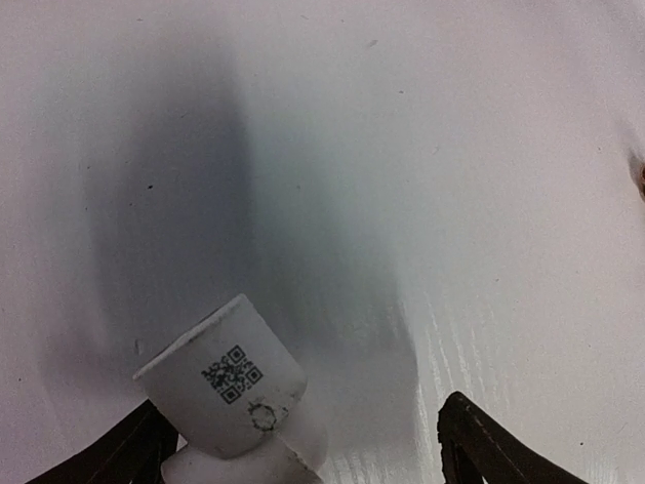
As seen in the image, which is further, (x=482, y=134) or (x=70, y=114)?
(x=482, y=134)

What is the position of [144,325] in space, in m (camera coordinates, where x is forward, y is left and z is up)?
(0.100, 0.057, -0.027)

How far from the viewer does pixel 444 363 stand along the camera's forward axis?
4.59 inches

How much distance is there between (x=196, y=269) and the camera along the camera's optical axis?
0.343 ft

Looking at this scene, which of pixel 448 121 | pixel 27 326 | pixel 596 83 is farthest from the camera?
pixel 596 83

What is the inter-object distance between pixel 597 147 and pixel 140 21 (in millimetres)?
228

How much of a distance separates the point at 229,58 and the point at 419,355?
126 millimetres

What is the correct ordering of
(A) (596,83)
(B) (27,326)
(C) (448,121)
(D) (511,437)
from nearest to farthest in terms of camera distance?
(D) (511,437) → (B) (27,326) → (C) (448,121) → (A) (596,83)

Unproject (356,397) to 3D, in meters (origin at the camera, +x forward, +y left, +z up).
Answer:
(0.110, -0.012, -0.052)

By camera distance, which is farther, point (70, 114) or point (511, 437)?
point (70, 114)

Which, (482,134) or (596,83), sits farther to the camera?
(596,83)

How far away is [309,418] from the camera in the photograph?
10.6 centimetres

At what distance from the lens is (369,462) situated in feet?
0.36

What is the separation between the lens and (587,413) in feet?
0.42

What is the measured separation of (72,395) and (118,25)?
0.470 ft

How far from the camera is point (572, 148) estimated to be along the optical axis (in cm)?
13.9

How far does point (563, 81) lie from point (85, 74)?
22.6cm

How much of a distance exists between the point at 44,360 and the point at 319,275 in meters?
0.10

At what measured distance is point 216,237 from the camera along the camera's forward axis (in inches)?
4.20

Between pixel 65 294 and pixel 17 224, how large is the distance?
0.112ft

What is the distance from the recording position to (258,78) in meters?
0.11

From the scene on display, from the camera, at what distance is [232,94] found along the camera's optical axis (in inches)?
4.40

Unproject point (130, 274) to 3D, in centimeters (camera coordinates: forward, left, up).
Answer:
(10.1, 6.2, -1.1)
